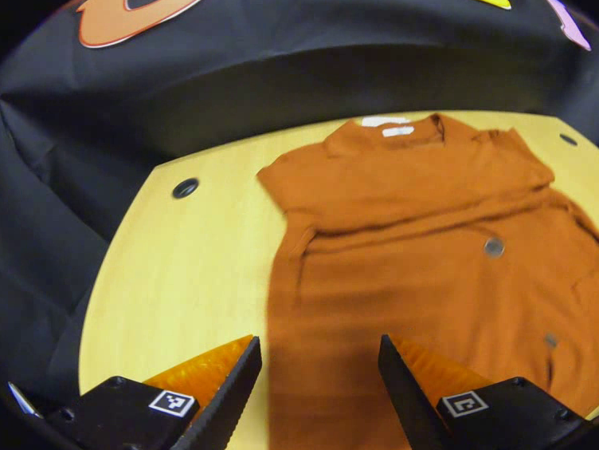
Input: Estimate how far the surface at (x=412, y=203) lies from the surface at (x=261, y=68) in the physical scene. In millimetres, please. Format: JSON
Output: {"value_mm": 340}
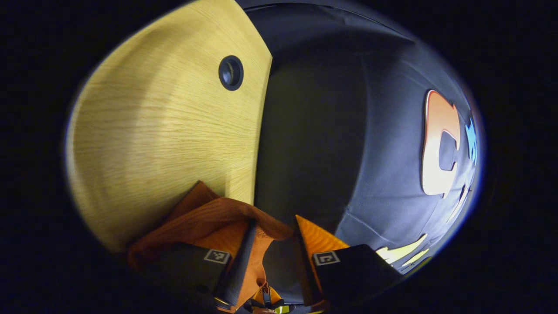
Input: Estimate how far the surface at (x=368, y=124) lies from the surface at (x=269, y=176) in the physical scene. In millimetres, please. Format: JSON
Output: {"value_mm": 205}
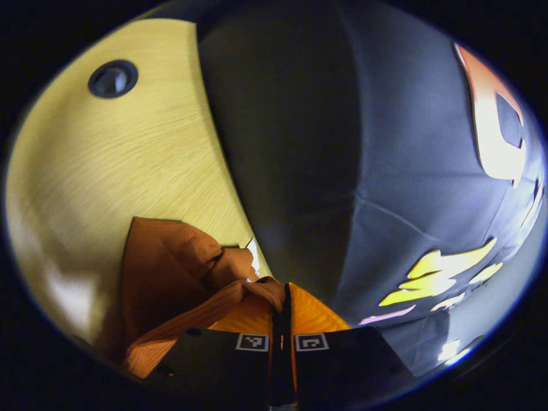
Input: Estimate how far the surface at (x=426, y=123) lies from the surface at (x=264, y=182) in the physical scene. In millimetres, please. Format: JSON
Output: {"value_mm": 213}
